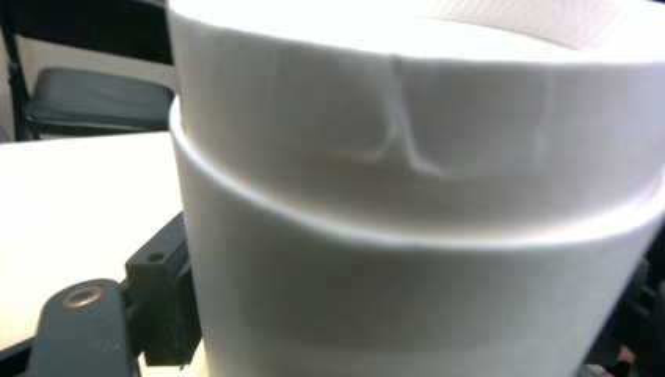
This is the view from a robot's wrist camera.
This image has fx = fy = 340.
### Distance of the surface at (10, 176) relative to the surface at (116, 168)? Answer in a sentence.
The actual distance between the surface at (116, 168) and the surface at (10, 176) is close to 98 mm.

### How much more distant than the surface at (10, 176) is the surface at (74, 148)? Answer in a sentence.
The surface at (74, 148) is farther from the camera than the surface at (10, 176) by 73 mm.

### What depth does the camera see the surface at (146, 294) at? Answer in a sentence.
The scene depth at the surface at (146, 294) is 69 mm.

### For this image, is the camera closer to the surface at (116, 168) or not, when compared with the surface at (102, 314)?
no

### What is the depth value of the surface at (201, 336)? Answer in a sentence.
As far as I can tell, the surface at (201, 336) is 79 mm from the camera.

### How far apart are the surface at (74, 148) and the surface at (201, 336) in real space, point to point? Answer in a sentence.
The vector from the surface at (74, 148) to the surface at (201, 336) has a length of 471 mm.

